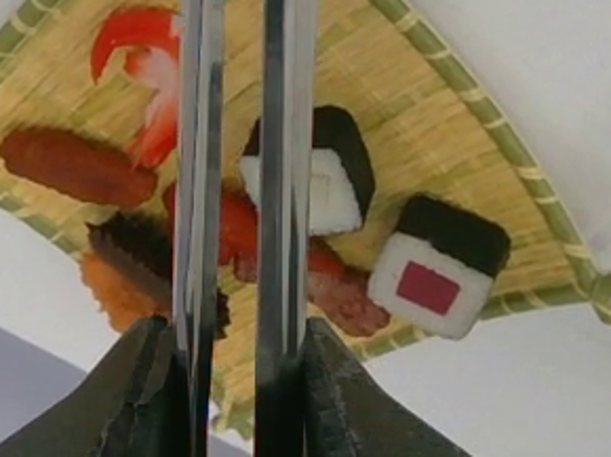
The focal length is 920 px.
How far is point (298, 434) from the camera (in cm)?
11.3
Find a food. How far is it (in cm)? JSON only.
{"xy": [445, 253], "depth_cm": 32.1}
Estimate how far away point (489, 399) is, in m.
0.421
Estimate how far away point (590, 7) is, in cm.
27.7
